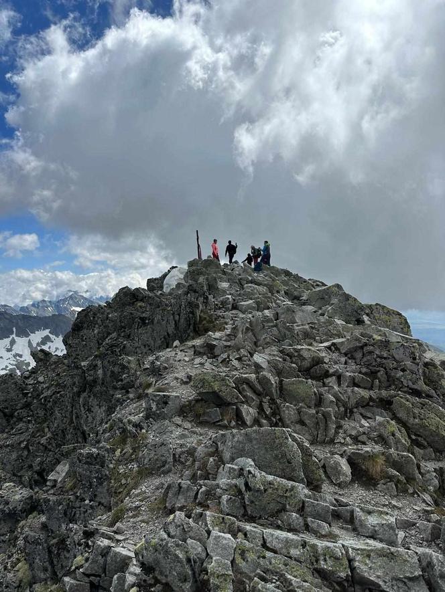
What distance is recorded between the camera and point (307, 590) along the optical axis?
8.20m

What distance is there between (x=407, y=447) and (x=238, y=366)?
995 centimetres

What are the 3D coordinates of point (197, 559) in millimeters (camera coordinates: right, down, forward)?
(-642, 6749, 9000)

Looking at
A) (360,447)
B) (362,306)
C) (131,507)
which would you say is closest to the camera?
(131,507)

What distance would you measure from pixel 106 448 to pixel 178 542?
357 inches

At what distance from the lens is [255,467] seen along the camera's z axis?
39.2 ft

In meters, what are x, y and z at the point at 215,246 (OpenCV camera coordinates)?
(-1.10, -7.77, 55.16)

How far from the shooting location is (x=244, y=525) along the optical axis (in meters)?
10.1

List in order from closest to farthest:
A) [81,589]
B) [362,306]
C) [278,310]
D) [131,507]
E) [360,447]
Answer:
1. [81,589]
2. [131,507]
3. [360,447]
4. [278,310]
5. [362,306]

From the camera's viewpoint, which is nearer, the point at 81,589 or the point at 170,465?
the point at 81,589

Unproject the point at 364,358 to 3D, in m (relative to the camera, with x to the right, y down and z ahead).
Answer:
(9.80, 4.36, 24.34)

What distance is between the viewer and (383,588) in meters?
8.72

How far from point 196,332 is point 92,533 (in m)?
19.0

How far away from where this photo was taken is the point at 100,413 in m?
28.7

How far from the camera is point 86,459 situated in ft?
54.8

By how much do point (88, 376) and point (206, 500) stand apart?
22507 mm

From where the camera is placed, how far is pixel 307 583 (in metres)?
8.45

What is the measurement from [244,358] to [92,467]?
415 inches

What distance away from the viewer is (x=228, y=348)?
24391 mm

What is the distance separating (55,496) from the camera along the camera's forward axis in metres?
18.0

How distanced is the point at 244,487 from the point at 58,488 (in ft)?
42.0

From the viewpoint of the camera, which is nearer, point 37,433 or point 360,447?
point 360,447

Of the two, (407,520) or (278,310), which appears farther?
(278,310)
